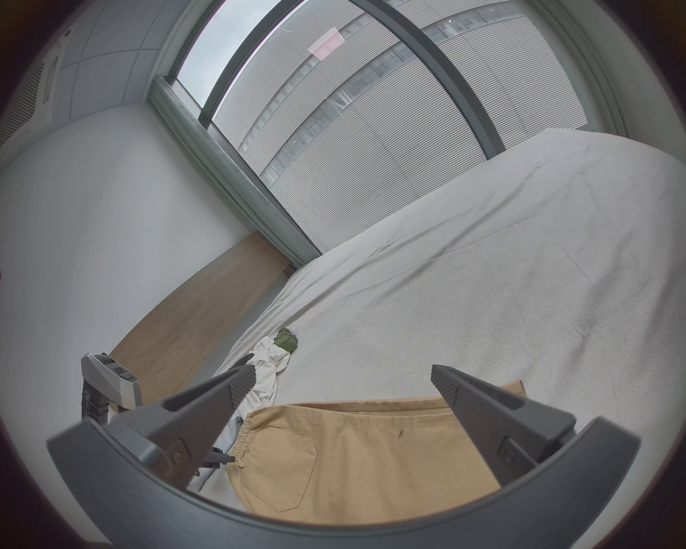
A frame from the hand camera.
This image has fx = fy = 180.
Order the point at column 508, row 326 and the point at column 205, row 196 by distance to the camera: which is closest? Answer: point at column 508, row 326
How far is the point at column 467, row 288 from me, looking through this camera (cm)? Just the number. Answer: 28.1
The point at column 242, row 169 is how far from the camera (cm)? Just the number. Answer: 117.6
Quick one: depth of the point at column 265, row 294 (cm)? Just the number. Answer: 127.5
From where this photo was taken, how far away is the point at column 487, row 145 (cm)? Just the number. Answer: 69.7
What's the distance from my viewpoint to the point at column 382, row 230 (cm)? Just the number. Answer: 87.2
